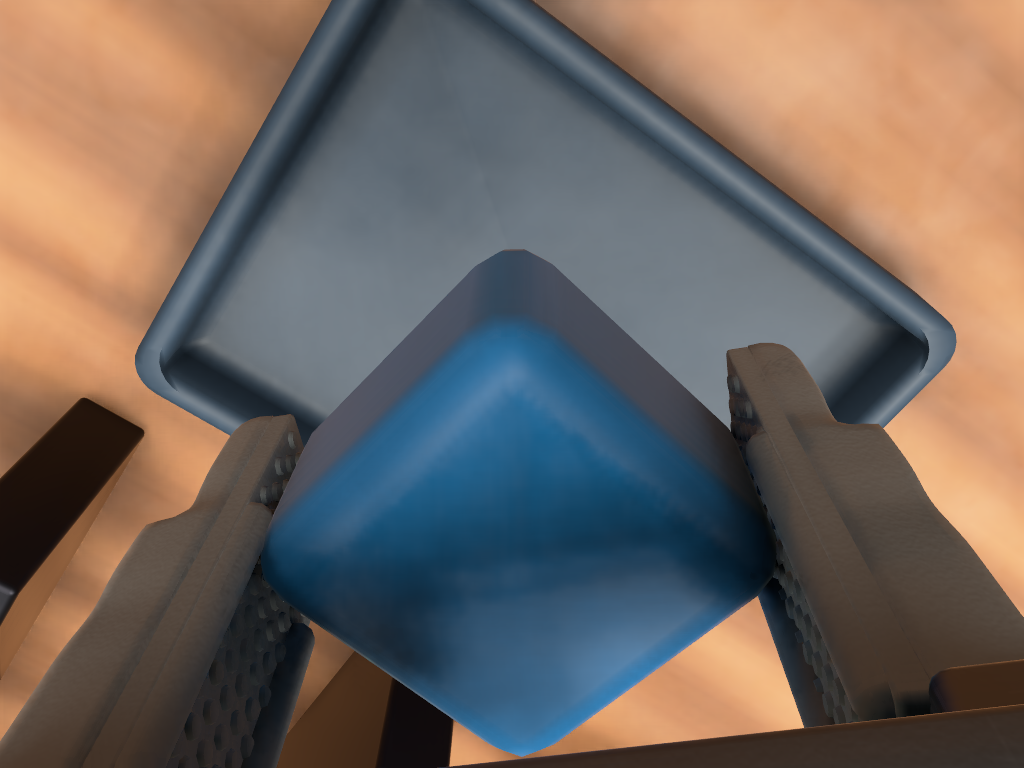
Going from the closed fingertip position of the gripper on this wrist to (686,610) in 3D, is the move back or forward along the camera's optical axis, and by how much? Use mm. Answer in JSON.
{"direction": "back", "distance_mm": 36}

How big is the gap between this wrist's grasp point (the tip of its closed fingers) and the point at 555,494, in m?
0.043

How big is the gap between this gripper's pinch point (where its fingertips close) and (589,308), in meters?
0.035

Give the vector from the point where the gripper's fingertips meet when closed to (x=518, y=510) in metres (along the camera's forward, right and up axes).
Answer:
(-0.042, 0.000, -0.004)

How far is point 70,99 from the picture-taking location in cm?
23.8

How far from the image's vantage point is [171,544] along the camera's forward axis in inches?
4.61

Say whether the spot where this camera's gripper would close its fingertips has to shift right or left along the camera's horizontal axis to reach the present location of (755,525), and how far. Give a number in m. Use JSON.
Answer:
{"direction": "right", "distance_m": 0.031}

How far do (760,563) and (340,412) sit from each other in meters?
0.065

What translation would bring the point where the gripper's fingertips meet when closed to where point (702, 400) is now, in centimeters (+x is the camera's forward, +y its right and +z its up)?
(11.1, 5.5, 0.7)

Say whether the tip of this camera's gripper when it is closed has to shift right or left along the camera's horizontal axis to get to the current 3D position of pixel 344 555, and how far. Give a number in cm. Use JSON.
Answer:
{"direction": "left", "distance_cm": 2.3}

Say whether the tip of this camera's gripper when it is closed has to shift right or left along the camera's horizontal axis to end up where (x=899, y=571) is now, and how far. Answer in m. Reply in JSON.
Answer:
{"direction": "right", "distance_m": 0.037}

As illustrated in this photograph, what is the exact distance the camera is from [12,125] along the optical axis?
0.791ft

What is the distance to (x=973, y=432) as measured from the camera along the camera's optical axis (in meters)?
0.277

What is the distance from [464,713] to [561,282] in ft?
0.206

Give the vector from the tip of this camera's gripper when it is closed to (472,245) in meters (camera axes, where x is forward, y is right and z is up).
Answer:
(0.092, -0.012, 0.050)

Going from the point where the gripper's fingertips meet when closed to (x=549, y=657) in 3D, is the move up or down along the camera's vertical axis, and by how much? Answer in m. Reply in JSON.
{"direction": "down", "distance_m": 0.025}

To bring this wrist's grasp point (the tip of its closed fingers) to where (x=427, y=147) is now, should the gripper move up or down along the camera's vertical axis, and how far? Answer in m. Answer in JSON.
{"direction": "up", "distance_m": 0.074}

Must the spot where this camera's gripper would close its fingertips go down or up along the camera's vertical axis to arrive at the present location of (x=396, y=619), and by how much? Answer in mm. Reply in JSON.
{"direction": "down", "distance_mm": 20}

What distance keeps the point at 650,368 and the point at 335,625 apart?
57mm

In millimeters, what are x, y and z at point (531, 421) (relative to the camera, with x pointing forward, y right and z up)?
(106, 2, -4)
